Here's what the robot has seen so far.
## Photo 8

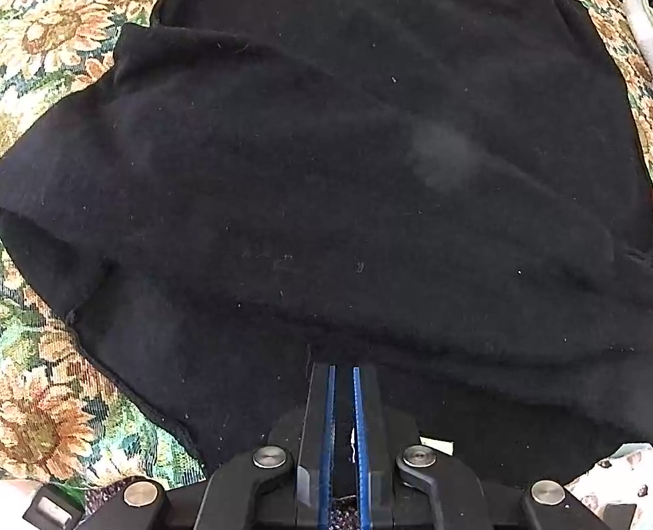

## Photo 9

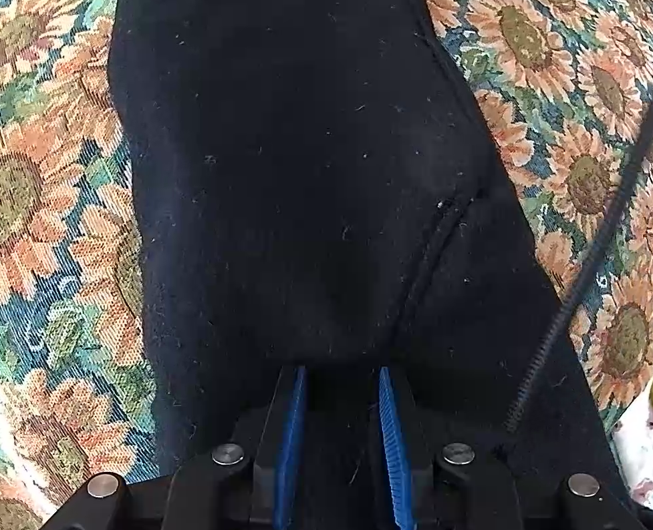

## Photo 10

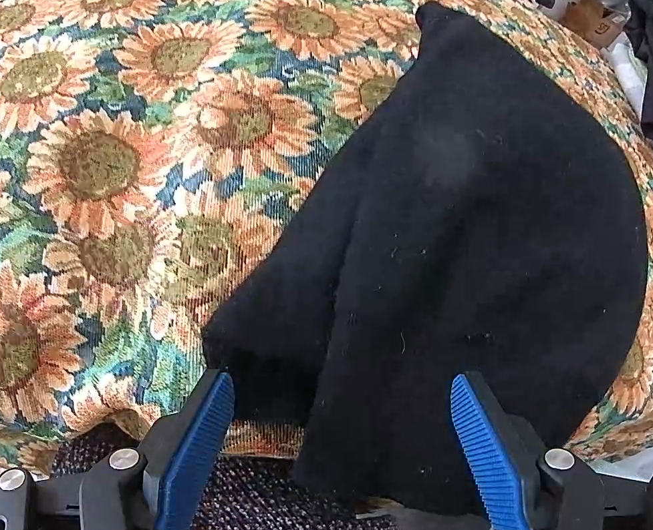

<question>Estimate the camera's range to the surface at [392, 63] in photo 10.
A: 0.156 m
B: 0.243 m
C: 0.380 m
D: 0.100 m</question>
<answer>C</answer>
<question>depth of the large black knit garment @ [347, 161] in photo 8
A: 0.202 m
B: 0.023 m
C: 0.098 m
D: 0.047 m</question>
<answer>A</answer>
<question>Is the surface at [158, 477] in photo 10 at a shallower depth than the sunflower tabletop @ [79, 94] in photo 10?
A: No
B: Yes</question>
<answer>B</answer>
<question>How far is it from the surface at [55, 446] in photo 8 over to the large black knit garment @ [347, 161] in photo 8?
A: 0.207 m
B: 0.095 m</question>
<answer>A</answer>
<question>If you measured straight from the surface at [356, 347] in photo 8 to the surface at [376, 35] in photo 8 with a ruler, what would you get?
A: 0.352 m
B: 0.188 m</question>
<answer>B</answer>
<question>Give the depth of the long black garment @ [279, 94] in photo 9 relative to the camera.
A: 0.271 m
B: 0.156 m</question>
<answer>B</answer>
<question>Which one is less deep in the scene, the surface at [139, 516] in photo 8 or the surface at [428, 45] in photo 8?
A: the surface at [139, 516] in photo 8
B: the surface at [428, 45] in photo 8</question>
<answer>A</answer>
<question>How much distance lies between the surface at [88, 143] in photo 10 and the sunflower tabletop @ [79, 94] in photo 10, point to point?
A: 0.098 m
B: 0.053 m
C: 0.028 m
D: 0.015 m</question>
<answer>B</answer>
